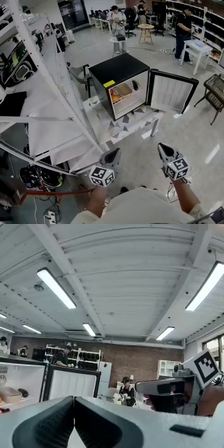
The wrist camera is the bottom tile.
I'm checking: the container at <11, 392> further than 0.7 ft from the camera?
Yes
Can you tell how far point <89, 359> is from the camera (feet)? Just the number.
15.4
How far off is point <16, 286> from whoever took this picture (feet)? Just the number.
6.2
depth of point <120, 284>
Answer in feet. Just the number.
7.1
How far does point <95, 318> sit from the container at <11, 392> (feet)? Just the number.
10.7
